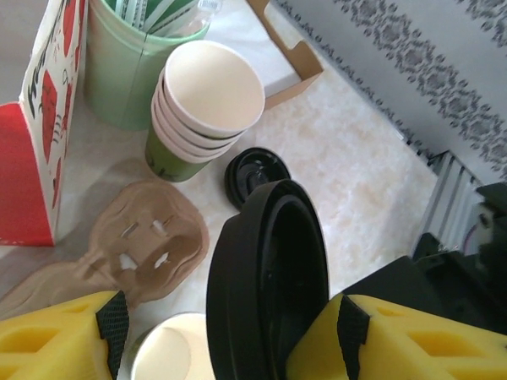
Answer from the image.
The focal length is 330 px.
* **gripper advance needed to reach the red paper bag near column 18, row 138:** 4.4 cm
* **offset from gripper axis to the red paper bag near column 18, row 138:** left: 7.7 cm and up: 3.6 cm
